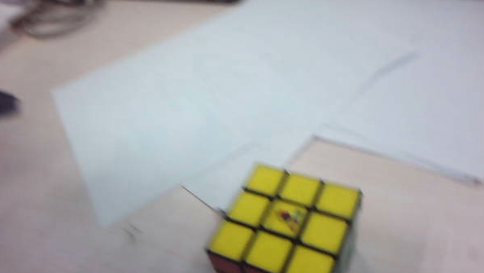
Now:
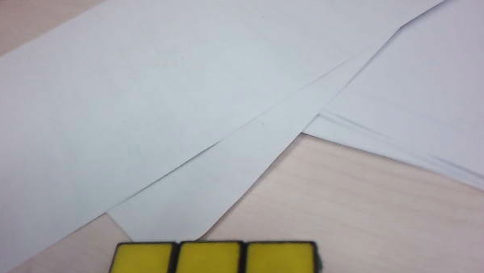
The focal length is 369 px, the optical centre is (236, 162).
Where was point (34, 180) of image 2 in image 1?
[122, 166]
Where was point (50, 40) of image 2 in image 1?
[115, 69]
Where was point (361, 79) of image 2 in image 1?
[352, 104]
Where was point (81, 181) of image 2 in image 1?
[159, 166]
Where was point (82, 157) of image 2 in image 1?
[157, 151]
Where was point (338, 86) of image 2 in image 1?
[337, 108]
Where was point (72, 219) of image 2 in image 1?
[157, 190]
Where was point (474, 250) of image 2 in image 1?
[420, 202]
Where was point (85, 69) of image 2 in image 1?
[149, 91]
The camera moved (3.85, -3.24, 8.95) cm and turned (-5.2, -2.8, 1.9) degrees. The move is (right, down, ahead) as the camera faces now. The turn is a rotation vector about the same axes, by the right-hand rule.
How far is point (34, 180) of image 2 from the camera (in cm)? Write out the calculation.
In image 1: (122, 166)
Lens distortion: small
With the camera's turn undone = (122, 166) rotated by (5.2, 2.8, -1.9) degrees = (141, 136)
Disparity in x = 141 - 34 = 107 px
Pixels from centre = 141 - 236 = -95 px
Depth = (focal length × move right - pixels from centre × move ahead) / disparity = (369 × 3.85 - (-95) × 8.95) / 107 = (1420.65 - (-850.25)) / 107 = 2270.9 / 107 = 21.2 cm
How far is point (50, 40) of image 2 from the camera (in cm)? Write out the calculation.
In image 1: (115, 69)
Lens distortion: small
With the camera's turn undone = (115, 69) rotated by (5.2, 2.8, -1.9) degrees = (128, 38)
Disparity in x = 128 - 50 = 78 px
Pixels from centre = 128 - 236 = -108 px
Depth = (focal length × move right - pixels from centre × move ahead) / disparity = (369 × 3.85 - (-108) × 8.95) / 78 = (1420.65 - (-966.6)) / 78 = 2387.25 / 78 = 30.6 cm
